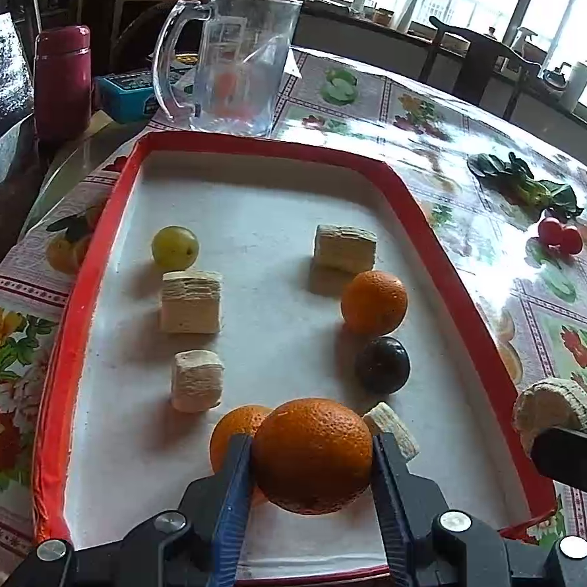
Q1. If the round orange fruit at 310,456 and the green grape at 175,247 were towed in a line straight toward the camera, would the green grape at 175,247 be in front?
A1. no

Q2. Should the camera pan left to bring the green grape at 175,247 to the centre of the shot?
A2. yes

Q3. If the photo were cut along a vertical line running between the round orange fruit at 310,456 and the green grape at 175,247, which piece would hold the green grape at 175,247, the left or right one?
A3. left

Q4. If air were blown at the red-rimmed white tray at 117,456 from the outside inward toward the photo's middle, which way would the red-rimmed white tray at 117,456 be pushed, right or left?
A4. right

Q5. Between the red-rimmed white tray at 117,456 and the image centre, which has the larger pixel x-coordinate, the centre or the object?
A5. the centre

